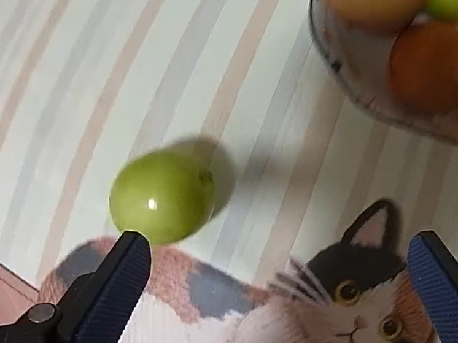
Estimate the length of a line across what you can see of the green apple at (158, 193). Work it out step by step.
Actual size ≈ 5.3 cm
Edges: (118, 175), (209, 217)
Size in the image = sqrt((209 - 118)^2 + (217 - 175)^2) = 100 px
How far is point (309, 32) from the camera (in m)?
0.249
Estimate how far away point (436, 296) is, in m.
0.089
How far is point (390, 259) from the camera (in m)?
0.218
